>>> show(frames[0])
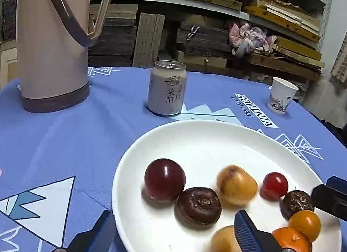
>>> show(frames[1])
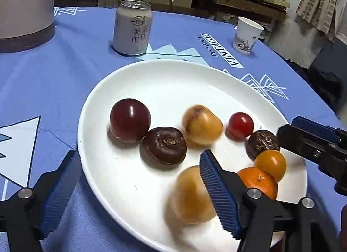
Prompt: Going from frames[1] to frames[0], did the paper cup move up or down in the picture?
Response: Down.

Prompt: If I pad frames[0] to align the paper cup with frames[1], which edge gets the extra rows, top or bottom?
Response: Bottom.

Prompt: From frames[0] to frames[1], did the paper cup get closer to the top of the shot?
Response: Yes.

